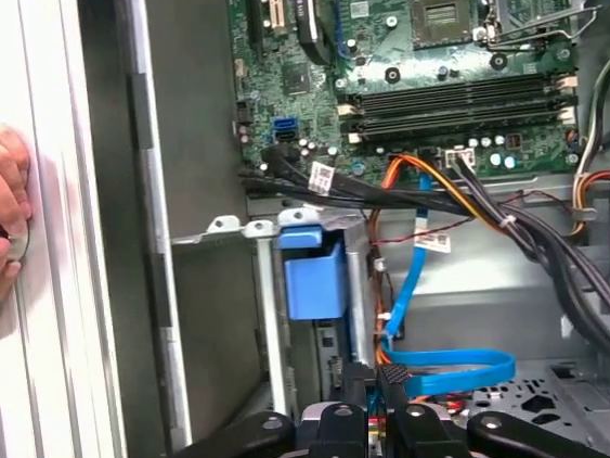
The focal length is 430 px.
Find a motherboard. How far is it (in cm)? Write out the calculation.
Position in the image: (374, 55)
Edges: (234, 67), (574, 67)
Apparent size = 574 - 234 = 340 px
Real size: about 24.5 cm
Distance from the camera = focal length * real size / apparent size = 430 * 24.5 / 340 = 31.0 cm
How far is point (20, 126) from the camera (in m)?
0.381
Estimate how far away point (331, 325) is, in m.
0.189
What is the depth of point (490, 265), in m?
0.327
